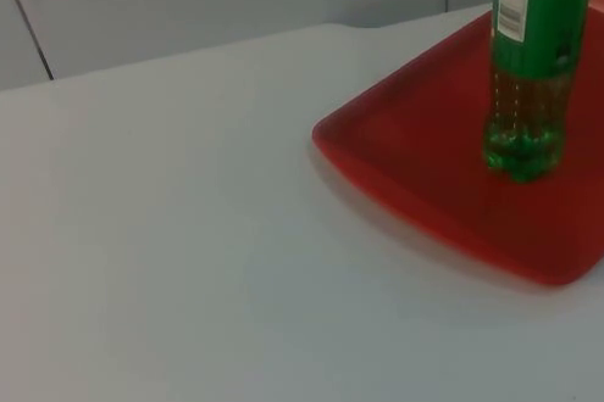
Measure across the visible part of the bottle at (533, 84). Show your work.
Physical size ≈ 5.4 cm
Edge pixels: (492, 82), (570, 87)
Size in the image = √((570 − 492)² + (87 − 82)²) = 78 px
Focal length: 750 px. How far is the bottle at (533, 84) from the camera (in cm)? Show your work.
Depth = focal length × physical size ÷ size in the image = 750 × 5.4 ÷ 78 = 51.9 cm
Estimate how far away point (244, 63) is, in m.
0.713
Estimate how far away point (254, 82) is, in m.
0.692
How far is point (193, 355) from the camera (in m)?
0.492
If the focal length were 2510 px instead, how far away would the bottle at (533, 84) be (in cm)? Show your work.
Depth = focal length × physical size ÷ size in the image = 2510 × 5.4 ÷ 78 = 173.8 cm
